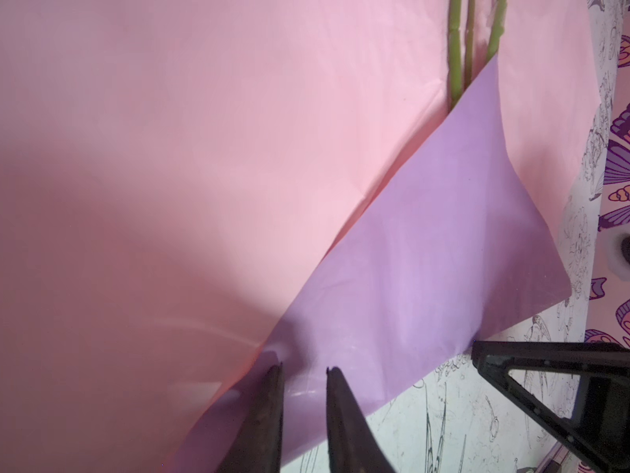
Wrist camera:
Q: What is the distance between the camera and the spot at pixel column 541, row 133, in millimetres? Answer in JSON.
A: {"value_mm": 245}
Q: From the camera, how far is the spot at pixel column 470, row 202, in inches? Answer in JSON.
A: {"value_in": 6.1}
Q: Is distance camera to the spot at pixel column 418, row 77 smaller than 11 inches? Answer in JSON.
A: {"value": true}
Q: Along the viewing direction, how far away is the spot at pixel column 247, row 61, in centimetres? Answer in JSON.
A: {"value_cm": 7.7}
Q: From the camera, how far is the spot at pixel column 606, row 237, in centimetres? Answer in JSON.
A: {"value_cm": 52.2}
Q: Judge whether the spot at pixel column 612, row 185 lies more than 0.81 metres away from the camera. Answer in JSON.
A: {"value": false}
